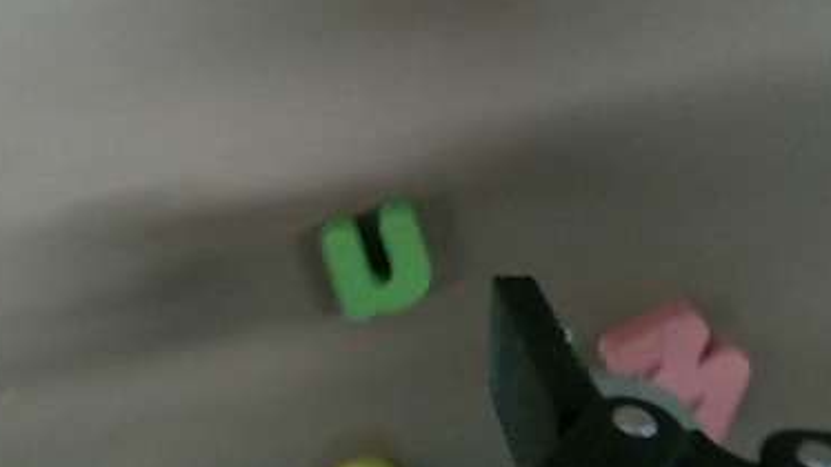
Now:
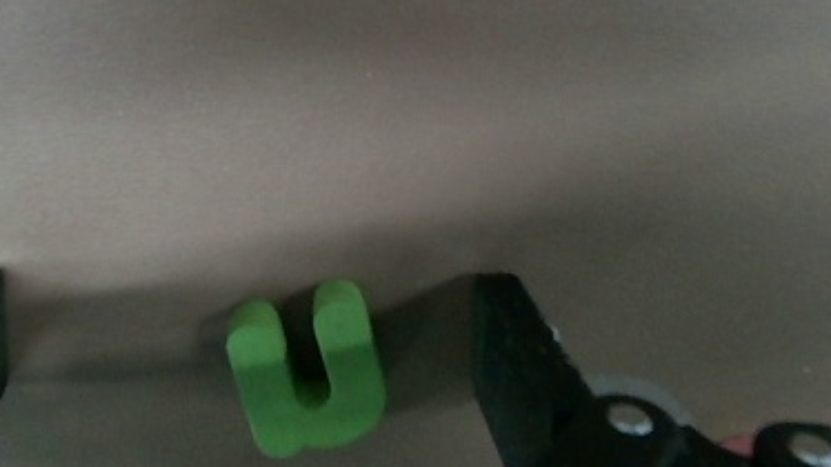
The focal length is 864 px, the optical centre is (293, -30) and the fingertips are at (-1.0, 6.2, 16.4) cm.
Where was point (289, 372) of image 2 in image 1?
[365, 262]
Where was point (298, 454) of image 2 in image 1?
[372, 319]
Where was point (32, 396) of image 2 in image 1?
[171, 286]
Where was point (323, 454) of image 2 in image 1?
[389, 318]
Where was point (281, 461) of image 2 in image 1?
[360, 324]
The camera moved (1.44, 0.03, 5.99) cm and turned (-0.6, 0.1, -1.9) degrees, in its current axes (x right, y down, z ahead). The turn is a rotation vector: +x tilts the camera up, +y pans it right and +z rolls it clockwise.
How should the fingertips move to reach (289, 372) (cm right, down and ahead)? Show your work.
Match in image 1: (365, 262)
Lens distortion: small
With the camera's turn undone = (365, 262) rotated by (0.6, -0.1, 1.9) degrees = (354, 254)
Disparity in y = 254 − 372 = -118 px
Pixels from centre = 254 − (-30) = 284 px
Depth = (focal length × move down − pixels from centre × move ahead) / disparity = (864 × 0.03 − 284 × 5.99) / (-118) = (25.92 − 1701.16) / (-118) = -1675.24 / (-118) = 14.2 cm
Right of the camera = (x − centre x) × depth / focal length = (289 − 293) × 14.2 / 864 = -0.1 cm
Down from the camera = (y − centre y) × depth / focal length = (372 − (-30)) × 14.2 / 864 = 6.6 cm
From the fingertips = (right, down, depth) − fingertips = (-0.1, 6.6, 14.2) − (-1.0, 6.2, 16.4) = (0.9, 0.4, -2.2) cm
Would closing now pinch that exact spot? yes
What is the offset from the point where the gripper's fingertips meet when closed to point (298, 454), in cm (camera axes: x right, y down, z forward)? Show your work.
Match in image 1: (372, 319)
Lens distortion: small
With the camera's turn undone = (372, 319) rotated by (0.6, -0.1, 1.9) degrees = (359, 311)
Disparity in y = 311 − 454 = -143 px
Pixels from centre = 311 − (-30) = 341 px
Depth = (focal length × move down − pixels from centre × move ahead) / disparity = (864 × 0.03 − 341 × 5.99) / (-143) = (25.92 − 2042.59) / (-143) = -2016.67 / (-143) = 14.1 cm
Right of the camera = (x − centre x) × depth / focal length = (298 − 293) × 14.1 / 864 = 0.1 cm
Down from the camera = (y − centre y) × depth / focal length = (454 − (-30)) × 14.1 / 864 = 7.9 cm
From the fingertips = (right, down, depth) − fingertips = (0.1, 7.9, 14.1) − (-1.0, 6.2, 16.4) = (1.1, 1.7, -2.3) cm
Would closing now pinch that exact spot? maybe
